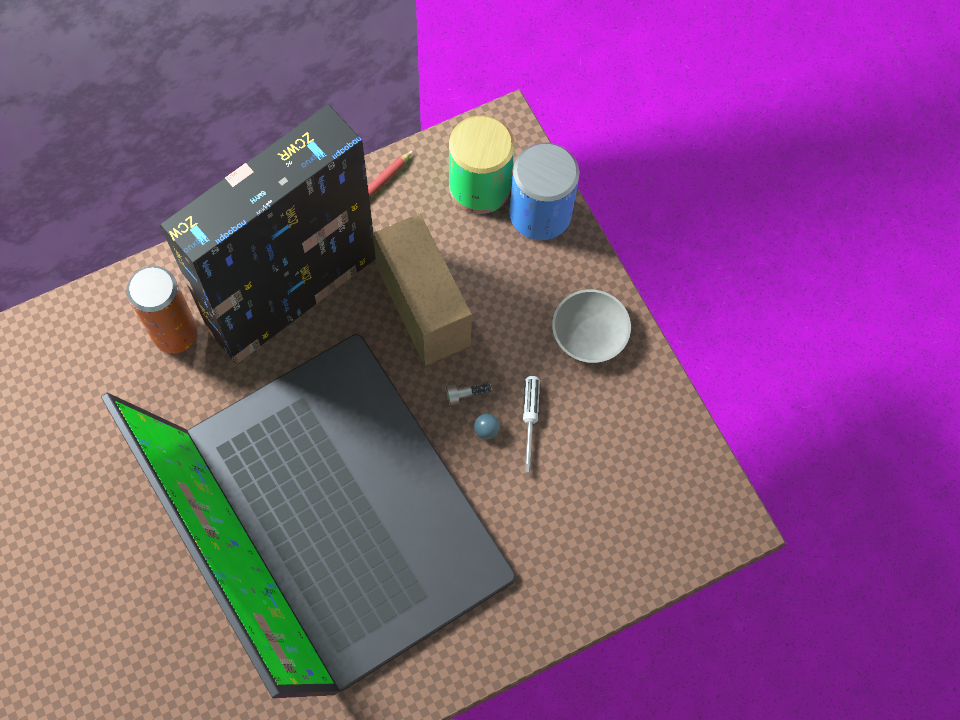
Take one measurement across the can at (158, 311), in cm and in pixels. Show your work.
Physical span ~ 5.0 cm
Opposite edges: (141, 320), (184, 298)
Apparent span = sqrt((184 - 141)**2 + (320 - 298)**2) = 48 px
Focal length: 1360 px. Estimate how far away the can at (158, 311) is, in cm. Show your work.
Distance from the camera = focal length * physical span / apparent span = 1360 * 5.0 / 48 = 141.7 cm
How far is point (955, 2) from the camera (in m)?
2.74
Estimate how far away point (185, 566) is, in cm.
146.6
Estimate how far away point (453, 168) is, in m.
1.54
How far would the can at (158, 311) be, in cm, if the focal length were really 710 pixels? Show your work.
Distance from the camera = focal length * physical span / apparent span = 710 * 5.0 / 48 = 74.0 cm
